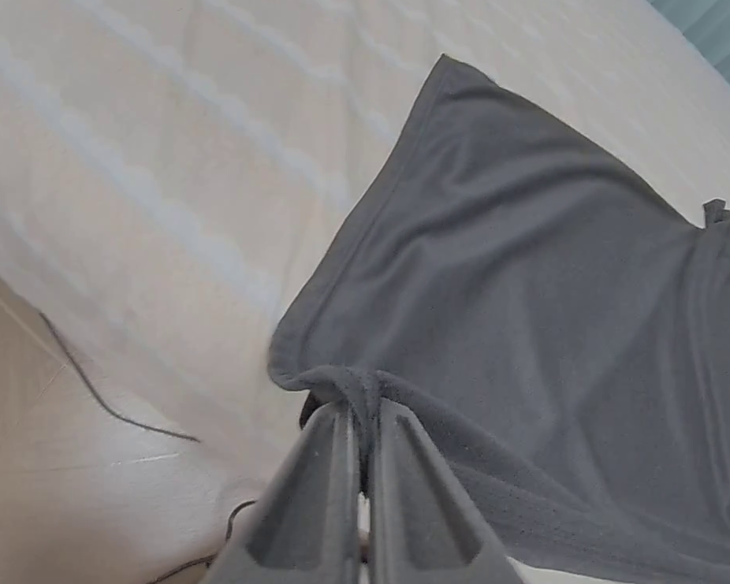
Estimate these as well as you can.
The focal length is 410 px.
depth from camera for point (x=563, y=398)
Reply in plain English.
Point (x=563, y=398) has a depth from the camera of 25.0 cm.
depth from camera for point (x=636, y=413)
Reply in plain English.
Point (x=636, y=413) has a depth from the camera of 27.3 cm.
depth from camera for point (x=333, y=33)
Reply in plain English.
Point (x=333, y=33) has a depth from the camera of 28.3 cm.
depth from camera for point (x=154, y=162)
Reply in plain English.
Point (x=154, y=162) has a depth from the camera of 20.0 cm.
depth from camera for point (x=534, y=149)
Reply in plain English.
Point (x=534, y=149) has a depth from the camera of 31.7 cm.
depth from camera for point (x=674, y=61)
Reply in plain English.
Point (x=674, y=61) has a depth from the camera of 69.9 cm.
